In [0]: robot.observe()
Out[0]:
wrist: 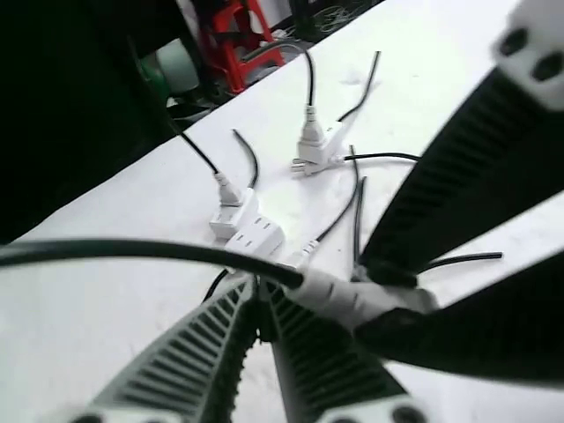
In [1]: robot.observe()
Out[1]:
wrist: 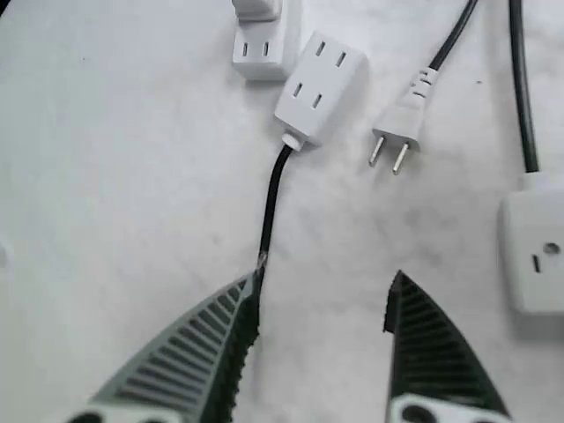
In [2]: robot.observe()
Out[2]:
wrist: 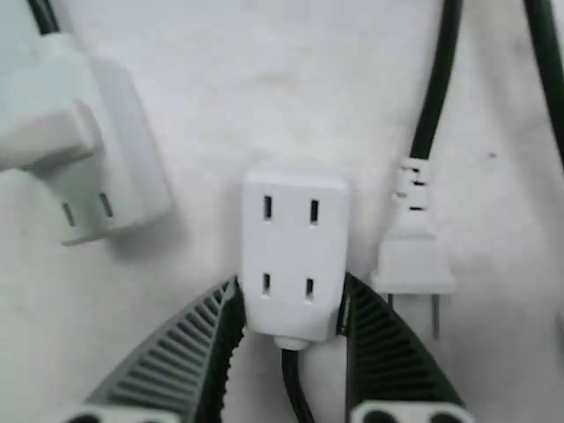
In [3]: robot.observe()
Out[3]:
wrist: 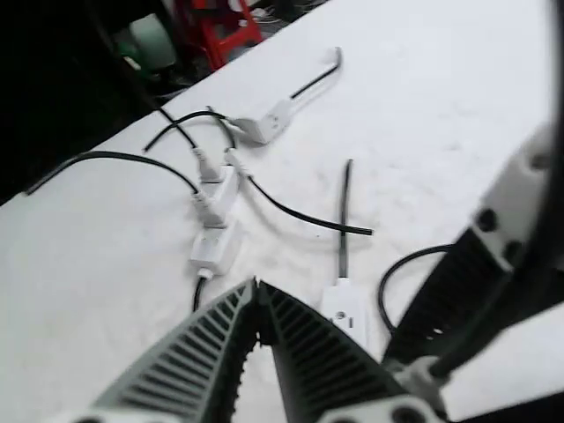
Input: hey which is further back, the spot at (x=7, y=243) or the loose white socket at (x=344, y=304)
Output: the spot at (x=7, y=243)
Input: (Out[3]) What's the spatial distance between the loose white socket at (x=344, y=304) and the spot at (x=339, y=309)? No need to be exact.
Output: 5 mm
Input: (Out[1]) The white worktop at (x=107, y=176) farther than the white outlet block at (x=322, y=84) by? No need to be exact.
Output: 76 mm
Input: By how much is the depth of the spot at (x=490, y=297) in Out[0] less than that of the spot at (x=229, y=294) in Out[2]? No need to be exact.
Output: 34 mm
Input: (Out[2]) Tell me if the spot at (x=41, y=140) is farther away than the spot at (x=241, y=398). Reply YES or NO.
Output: NO
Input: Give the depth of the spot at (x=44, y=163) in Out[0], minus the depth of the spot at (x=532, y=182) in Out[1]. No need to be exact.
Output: 358 mm
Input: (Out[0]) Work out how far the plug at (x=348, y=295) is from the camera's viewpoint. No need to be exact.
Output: 100 mm
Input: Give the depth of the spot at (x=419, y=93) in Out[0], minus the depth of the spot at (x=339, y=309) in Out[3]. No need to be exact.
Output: 182 mm
